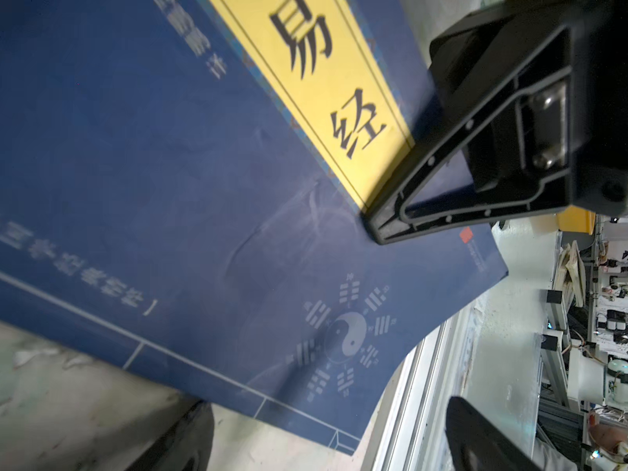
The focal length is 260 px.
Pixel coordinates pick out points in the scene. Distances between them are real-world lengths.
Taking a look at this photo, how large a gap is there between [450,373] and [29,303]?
10.68 inches

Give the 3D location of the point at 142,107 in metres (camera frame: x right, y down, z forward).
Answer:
(-0.041, -0.028, 0.068)

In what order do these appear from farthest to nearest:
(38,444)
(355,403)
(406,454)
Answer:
(406,454), (355,403), (38,444)

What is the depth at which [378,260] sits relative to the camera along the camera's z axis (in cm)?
10.6

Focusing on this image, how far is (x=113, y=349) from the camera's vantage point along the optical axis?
0.07 meters

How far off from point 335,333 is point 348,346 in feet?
0.04

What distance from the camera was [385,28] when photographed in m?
0.08

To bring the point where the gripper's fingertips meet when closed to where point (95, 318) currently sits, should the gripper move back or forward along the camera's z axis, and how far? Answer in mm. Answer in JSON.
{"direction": "back", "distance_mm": 18}

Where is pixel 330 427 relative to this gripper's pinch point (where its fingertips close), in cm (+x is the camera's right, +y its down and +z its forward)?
(0.4, 3.0, 3.4)

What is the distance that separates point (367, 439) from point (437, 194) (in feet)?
0.47

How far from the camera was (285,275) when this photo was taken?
0.304 feet

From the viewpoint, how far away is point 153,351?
0.261ft

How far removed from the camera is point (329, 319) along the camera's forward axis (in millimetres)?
105

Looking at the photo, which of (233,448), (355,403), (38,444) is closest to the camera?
(38,444)

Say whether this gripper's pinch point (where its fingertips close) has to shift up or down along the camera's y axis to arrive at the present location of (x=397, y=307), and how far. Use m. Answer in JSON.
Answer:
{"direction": "up", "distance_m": 0.026}

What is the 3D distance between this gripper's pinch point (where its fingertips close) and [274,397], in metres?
0.02

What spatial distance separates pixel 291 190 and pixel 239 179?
0.02 metres

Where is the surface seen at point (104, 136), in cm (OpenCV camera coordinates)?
(-4.8, -2.1, 6.6)

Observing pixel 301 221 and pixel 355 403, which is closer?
pixel 301 221

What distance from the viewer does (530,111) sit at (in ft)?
0.26

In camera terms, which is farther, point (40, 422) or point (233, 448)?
point (233, 448)

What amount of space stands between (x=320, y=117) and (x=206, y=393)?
0.303ft

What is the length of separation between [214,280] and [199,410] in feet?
0.13

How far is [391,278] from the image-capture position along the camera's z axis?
0.11 meters

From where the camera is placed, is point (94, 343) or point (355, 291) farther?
point (355, 291)

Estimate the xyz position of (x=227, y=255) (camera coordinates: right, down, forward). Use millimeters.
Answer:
(-27, 6, 84)

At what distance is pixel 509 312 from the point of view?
14.19 inches
